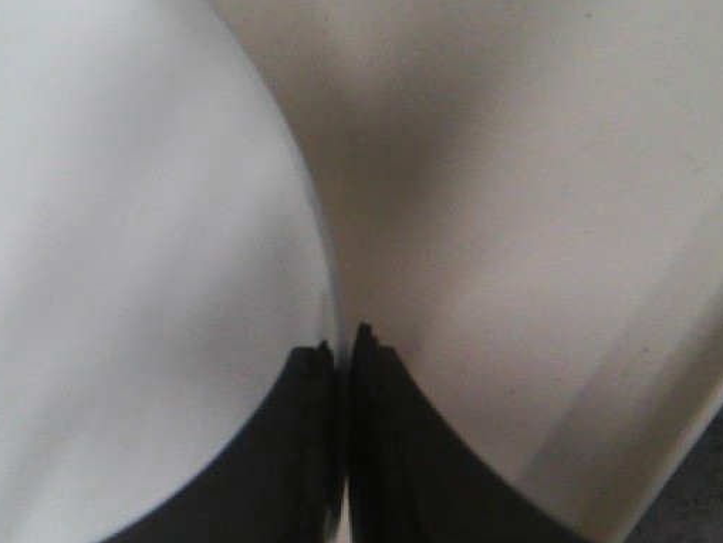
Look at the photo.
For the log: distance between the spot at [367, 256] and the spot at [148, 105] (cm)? About 6.0 cm apart.
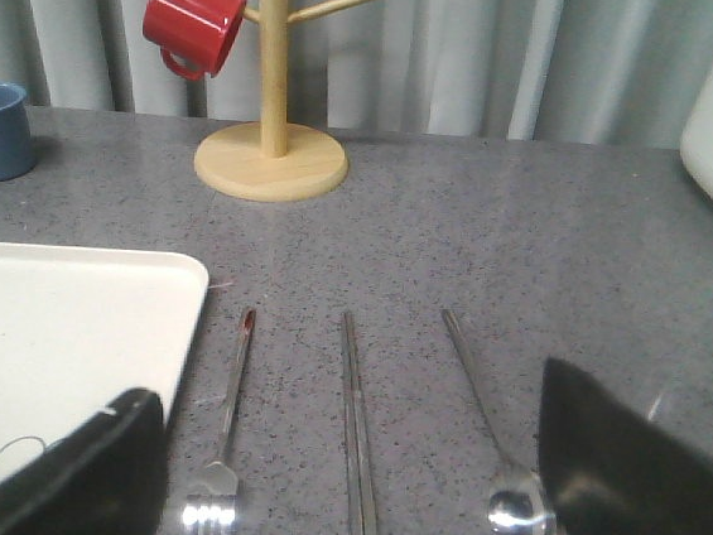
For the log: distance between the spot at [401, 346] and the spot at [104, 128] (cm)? About 42.7 cm apart.
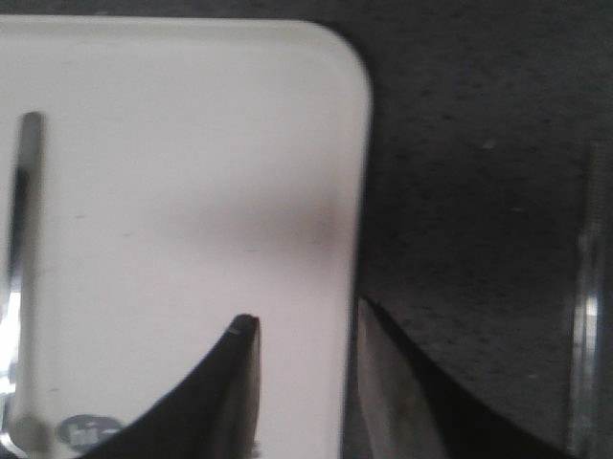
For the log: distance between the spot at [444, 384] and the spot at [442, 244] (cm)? About 13.3 cm apart.
